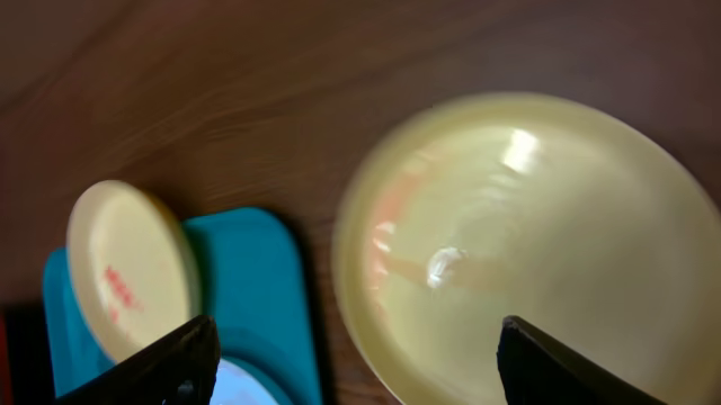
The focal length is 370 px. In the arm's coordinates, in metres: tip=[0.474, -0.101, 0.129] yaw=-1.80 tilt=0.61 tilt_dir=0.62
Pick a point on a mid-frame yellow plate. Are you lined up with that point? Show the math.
Mid-frame yellow plate: at (524, 213)
Spot straight below the gripper: (463, 255)
Error right in the picture ≈ 0.031 m
Error up in the picture ≈ 0.026 m
Picture right, in the arm's axes = (cos(yaw), sin(yaw)) = (cos(-1.80), sin(-1.80)) = (-0.227, -0.974)
Picture up, in the arm's axes = (-sin(yaw), cos(yaw)) = (0.974, -0.227)
Move = error right · picture right + error up · picture up = 0.031 · (-0.227, -0.974) + 0.026 · (0.974, -0.227) = (0.018, -0.036) m
Goal = tip + move = (0.474, -0.101) + (0.018, -0.036) = (0.492, -0.137) m
Length of the move = √(0.018² + (-0.036)²) = 0.040 m
Lined up (within 0.02 m)? 0.040 ≥ 0.02, so no
